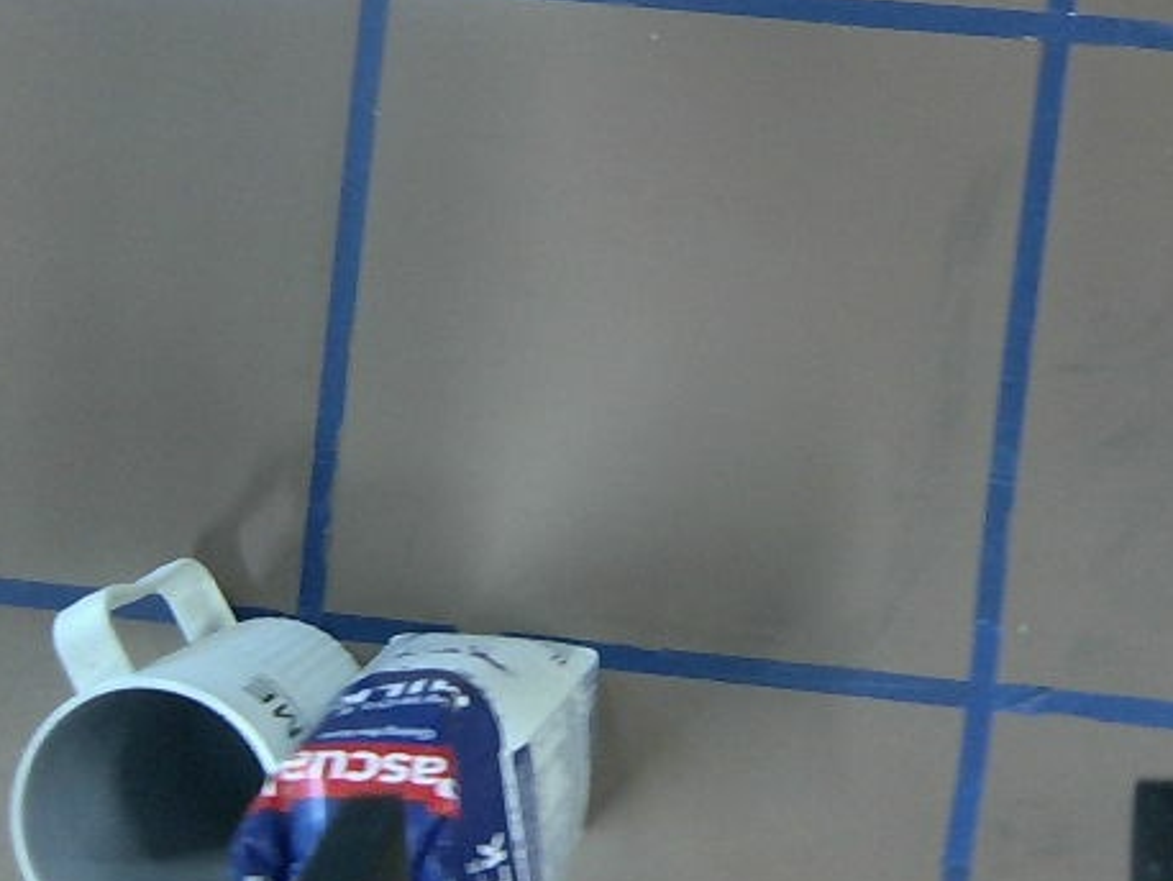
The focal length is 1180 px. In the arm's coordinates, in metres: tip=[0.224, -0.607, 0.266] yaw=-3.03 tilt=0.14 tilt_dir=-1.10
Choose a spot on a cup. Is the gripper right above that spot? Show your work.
Cup: pixel (137, 779)
Going straight down, the gripper lands at: (747, 571)
Gap right in the image ≈ -0.202 m
Gap up in the image ≈ -0.062 m
Image right, in the arm's axes = (cos(yaw), sin(yaw)) = (cos(-3.03), sin(-3.03)) = (-0.994, -0.111)
Image up, in the arm's axes = (-sin(yaw), cos(yaw)) = (0.111, -0.994)
Move = gap right × image right + gap up × image up = -0.202 × (-0.994, -0.111) + (-0.062) × (0.111, -0.994) = (0.194, 0.084) m
Target = tip + move = (0.224, -0.607) + (0.194, 0.084) = (0.418, -0.523) m
Distance to move = √(0.194² + 0.084²) = 0.211 m
Lined up (within 0.02 m)? 0.211 ≥ 0.02, so no
